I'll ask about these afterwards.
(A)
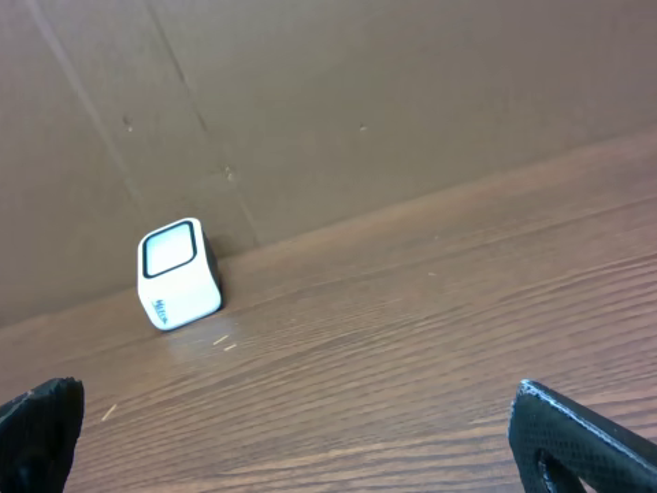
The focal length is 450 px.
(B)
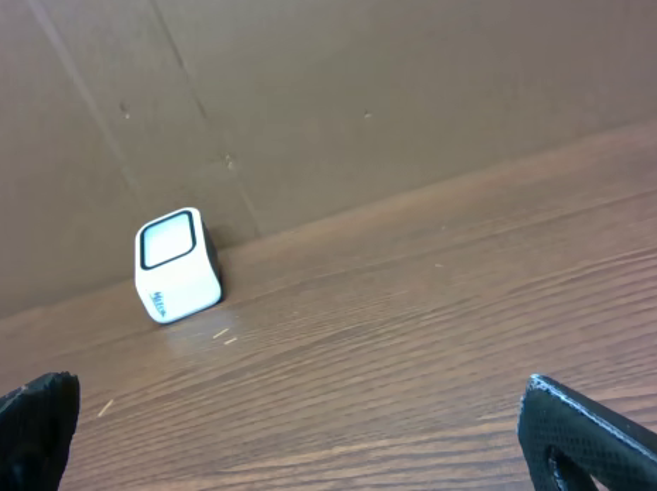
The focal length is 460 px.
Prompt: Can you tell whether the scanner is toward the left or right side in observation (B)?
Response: Left

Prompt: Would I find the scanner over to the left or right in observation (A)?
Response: Left

